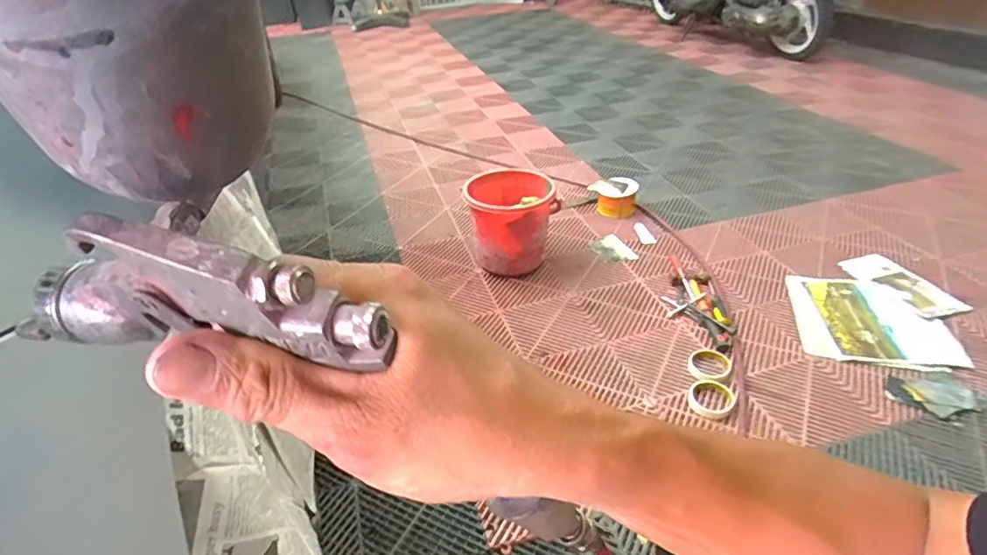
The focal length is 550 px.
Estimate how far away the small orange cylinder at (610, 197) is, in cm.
179.2
